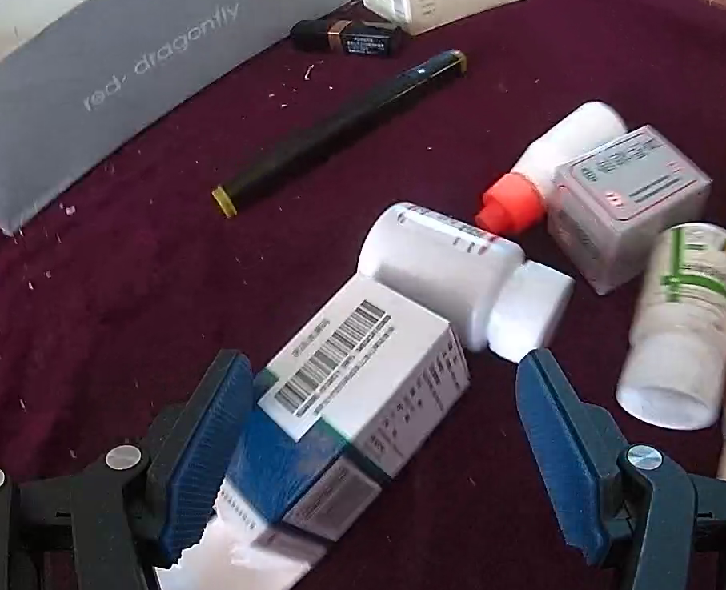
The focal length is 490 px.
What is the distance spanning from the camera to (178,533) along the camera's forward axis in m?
0.071

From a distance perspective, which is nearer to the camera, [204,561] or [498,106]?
[204,561]

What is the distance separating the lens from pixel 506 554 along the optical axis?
121 millimetres

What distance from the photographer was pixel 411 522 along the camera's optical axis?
132 mm

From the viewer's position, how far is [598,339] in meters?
0.149

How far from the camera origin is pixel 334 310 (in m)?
0.137

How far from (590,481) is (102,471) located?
0.082m

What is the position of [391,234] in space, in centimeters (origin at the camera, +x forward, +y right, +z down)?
(14.7, 0.9, -1.8)

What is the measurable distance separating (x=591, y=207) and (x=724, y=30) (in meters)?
0.240

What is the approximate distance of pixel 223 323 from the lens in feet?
0.603

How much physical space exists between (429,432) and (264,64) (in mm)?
250

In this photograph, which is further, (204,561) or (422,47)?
(422,47)

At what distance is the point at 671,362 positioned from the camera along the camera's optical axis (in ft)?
0.368

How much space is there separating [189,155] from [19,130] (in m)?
0.101

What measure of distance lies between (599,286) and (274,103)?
0.649 feet

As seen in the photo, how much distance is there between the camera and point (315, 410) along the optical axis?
12.1 centimetres

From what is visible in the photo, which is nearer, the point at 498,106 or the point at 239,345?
the point at 239,345

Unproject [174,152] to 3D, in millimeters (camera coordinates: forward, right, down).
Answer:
(253, -106, -77)

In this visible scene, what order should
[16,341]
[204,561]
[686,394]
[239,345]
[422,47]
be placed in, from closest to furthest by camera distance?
[686,394], [204,561], [239,345], [16,341], [422,47]

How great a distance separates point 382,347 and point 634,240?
3.35 inches

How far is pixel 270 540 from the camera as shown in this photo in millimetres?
109

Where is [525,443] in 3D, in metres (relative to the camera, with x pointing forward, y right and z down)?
(0.137, 0.048, 0.045)

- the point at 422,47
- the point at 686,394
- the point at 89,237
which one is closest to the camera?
the point at 686,394
